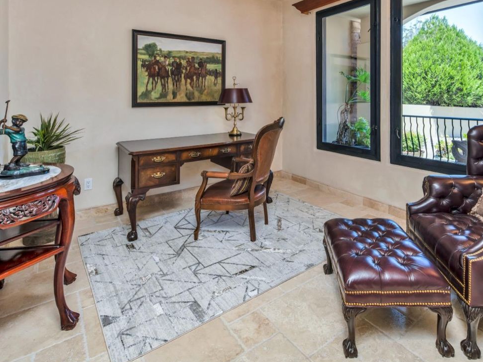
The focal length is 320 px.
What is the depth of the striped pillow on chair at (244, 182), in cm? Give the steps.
Edges: (252, 160), (236, 195)
Physical size ≈ 33.7 cm
Size in pixels = √((252 - 236)² + (195 - 160)²) = 38 px
Distance = focal length × physical size / size in pixels = 320 × 33.7 / 38 = 283.8 cm
